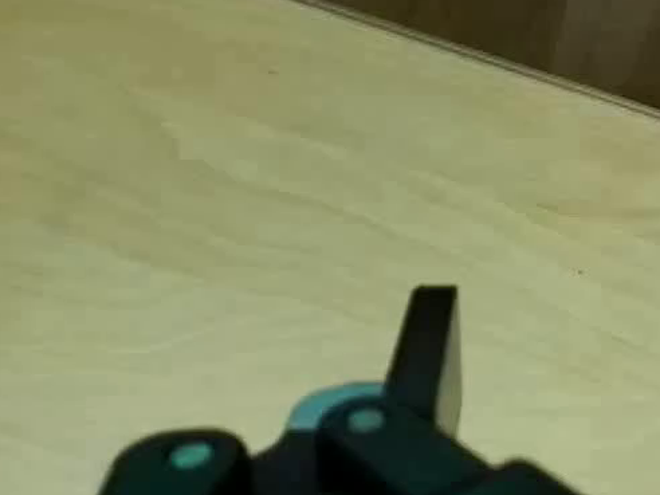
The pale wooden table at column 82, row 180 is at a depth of 0.511 m.
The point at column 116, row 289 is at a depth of 0.530 m.
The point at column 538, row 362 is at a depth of 0.517 m.
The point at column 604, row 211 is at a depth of 0.484 m.
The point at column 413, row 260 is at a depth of 0.506 m.
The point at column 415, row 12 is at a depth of 1.218 m.
